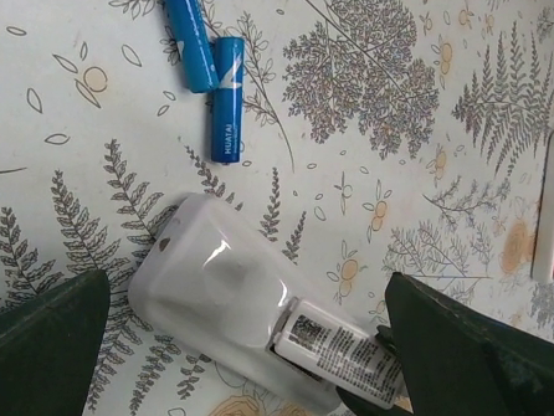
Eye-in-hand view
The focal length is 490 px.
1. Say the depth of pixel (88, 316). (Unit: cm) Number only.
13.1
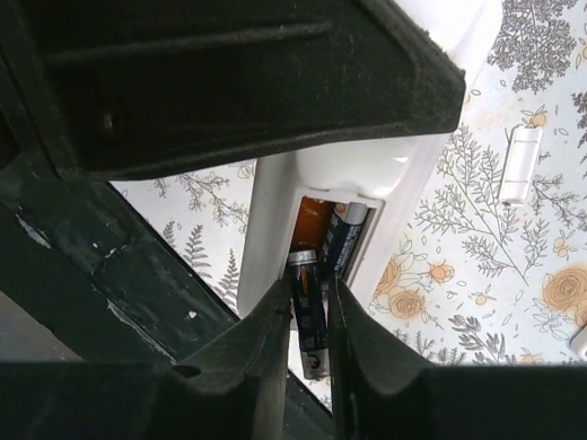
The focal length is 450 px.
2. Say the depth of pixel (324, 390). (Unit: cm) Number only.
39.0
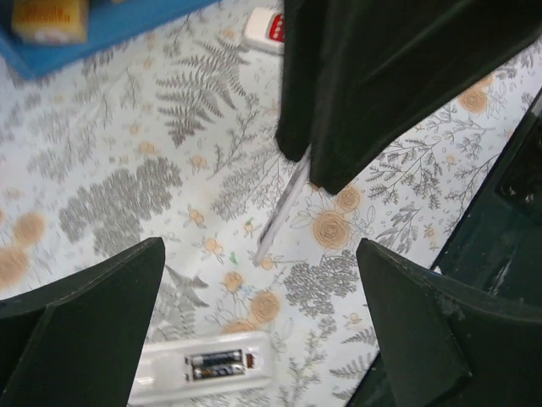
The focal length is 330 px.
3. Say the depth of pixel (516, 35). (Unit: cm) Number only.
9.3
